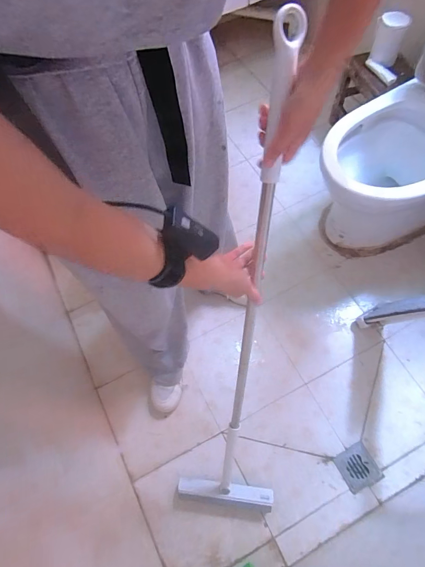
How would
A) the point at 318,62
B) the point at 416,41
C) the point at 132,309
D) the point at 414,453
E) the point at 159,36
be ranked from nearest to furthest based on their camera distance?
the point at 159,36 < the point at 318,62 < the point at 132,309 < the point at 414,453 < the point at 416,41

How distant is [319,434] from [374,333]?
367 millimetres

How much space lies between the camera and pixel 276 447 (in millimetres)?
934

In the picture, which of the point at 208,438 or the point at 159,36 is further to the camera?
the point at 208,438

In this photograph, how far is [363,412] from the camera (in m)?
0.971

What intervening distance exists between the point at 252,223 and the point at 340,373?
25.94 inches

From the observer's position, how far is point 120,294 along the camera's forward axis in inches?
25.52

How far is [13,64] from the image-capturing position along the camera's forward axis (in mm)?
298

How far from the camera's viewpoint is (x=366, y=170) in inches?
45.68

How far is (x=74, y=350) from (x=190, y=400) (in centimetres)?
41.5

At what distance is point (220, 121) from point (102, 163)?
271 mm

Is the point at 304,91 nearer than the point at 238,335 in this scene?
Yes

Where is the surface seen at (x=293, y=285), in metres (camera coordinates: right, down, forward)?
(0.279, 0.010, 1.152)

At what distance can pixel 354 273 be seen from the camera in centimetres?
118.9

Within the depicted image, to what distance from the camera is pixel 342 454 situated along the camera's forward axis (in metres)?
0.930

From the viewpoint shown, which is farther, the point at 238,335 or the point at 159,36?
the point at 238,335

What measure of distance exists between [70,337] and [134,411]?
33.6 cm

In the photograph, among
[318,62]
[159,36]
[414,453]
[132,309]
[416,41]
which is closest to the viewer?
[159,36]

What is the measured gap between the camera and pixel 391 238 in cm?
117.2

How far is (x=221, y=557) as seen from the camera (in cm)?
84.2

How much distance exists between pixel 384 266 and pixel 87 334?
1.080 meters

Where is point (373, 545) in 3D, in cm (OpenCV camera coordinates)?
(34.6, 56.7, 68.0)

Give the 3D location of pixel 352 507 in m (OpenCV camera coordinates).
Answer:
(0.383, 0.615, 0.872)
